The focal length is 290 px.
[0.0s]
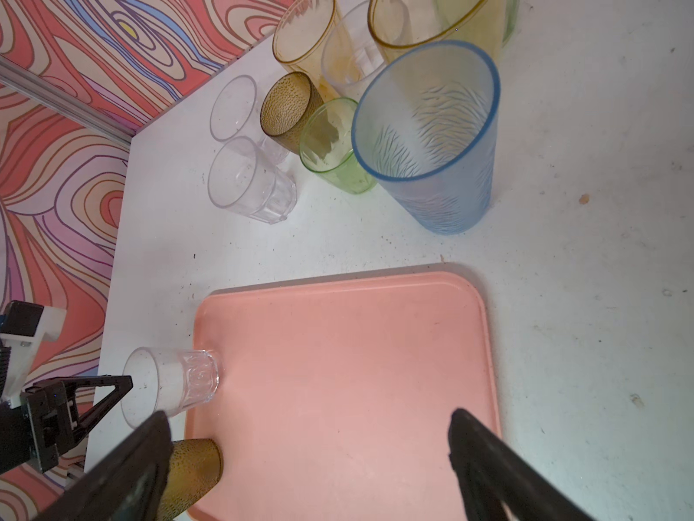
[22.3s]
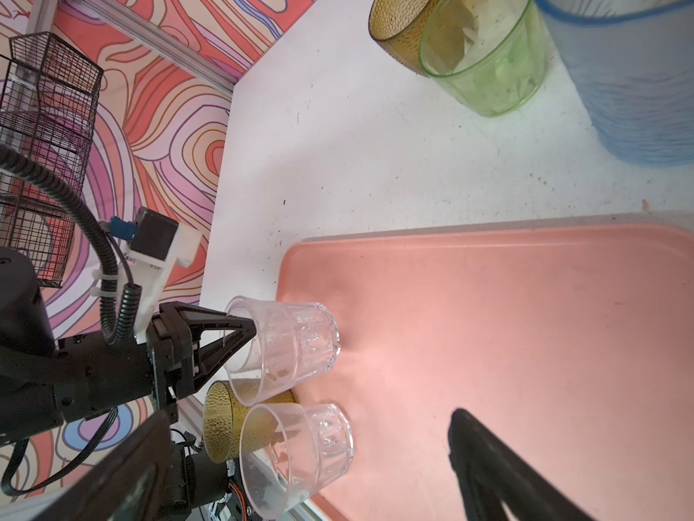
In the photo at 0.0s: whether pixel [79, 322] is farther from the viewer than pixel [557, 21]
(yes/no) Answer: yes
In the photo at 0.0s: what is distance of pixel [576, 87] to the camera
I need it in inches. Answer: 10.9 inches
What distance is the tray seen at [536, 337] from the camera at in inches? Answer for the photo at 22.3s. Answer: 8.7 inches
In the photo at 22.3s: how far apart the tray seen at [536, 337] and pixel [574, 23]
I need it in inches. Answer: 6.8 inches
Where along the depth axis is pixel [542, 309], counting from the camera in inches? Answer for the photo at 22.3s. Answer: 8.8 inches
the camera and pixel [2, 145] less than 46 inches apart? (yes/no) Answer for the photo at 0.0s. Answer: yes
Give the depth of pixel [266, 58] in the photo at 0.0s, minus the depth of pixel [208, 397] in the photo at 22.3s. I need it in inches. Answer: 6.1 inches
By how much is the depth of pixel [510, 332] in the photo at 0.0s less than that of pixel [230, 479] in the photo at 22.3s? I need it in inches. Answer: 6.0 inches
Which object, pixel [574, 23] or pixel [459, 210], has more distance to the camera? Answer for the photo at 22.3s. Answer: pixel [459, 210]
